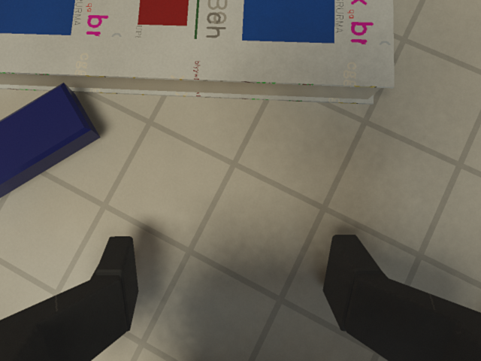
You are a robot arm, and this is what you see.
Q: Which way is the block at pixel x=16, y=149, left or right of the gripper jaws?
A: left
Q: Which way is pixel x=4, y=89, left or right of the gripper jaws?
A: left
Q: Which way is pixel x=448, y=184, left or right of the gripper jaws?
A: right
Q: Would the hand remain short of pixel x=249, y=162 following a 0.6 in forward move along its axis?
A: yep
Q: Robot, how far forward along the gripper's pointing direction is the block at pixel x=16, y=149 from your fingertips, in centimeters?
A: 2.0 cm
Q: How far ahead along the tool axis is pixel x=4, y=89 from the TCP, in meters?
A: 0.047 m
